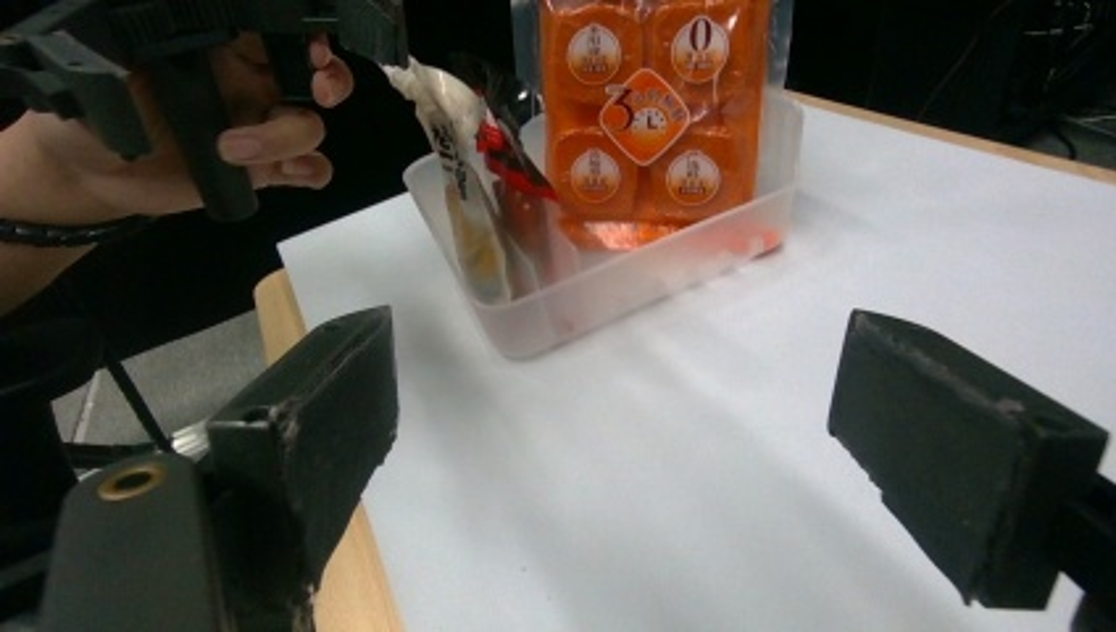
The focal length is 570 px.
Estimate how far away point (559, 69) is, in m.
0.39
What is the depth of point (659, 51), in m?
0.36
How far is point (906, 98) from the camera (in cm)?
136.9
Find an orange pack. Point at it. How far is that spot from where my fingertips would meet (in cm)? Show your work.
Where the fingertips would meet: pixel (602, 348), depth: about 11.2 cm
Orange pack: pixel (654, 61), depth: about 36.6 cm
Ahead = object depth - fingertip depth = 36.6 - 11.2 = 25.4 cm
Right of the fingertips: about 5.4 cm
Down from the fingertips: about -16.9 cm
Total distance = sqrt(ahead^2 + right^2 + down^2) = sqrt(25.4^2 + 5.4^2 + (-16.9)^2) = 31.0 cm
